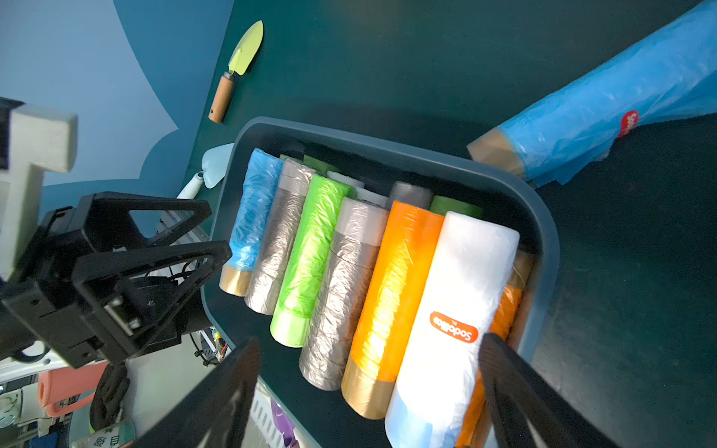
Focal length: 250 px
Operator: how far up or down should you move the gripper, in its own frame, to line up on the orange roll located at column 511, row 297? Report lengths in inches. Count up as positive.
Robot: -1.4
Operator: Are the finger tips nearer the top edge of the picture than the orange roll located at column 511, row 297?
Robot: no
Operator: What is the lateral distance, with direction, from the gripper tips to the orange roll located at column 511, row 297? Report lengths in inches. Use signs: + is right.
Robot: 3.9
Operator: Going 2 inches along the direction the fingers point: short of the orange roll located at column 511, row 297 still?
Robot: yes
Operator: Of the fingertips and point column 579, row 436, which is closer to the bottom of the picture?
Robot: point column 579, row 436
